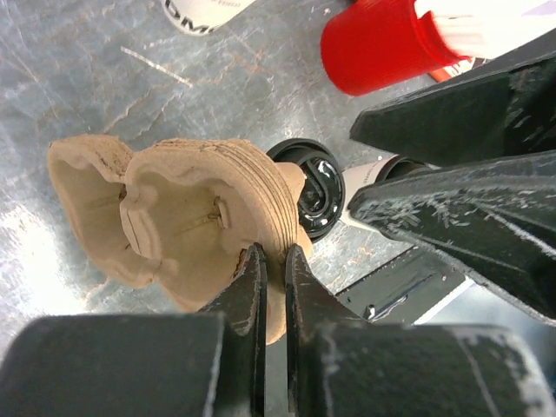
Give the depth of the point at (312,110) relative to the camera. Round it. Reply in plain English. -> It's about 17 inches away.
Give an estimate of the distance between the point at (268,165) and the point at (488,85). Round it. Reply in plain English. -> Roughly 3 inches.
Pick the farther one: the point at (126,273) or the point at (242,115). Reply in plain English. -> The farther one is the point at (242,115).
What depth would a depth sensor at the camera report for the point at (238,298)? Round it. Reply in plain English. -> That's 4 inches.
Is the point at (268,165) nearer to the camera than the point at (239,42), or the other way round? Reply in plain English. -> the point at (268,165)
How far off is the point at (242,115) from the point at (238,298)? Round it. Reply in plain English. -> Looks like 12 inches.
Please tell me the depth of the point at (488,85) as seen from the camera. Round it. Reply in plain English. -> Roughly 5 inches from the viewpoint.
Give me the direct distance from the point at (126,273) to the point at (312,110). Round it. Reply in plain English. -> Best guess: 12 inches.
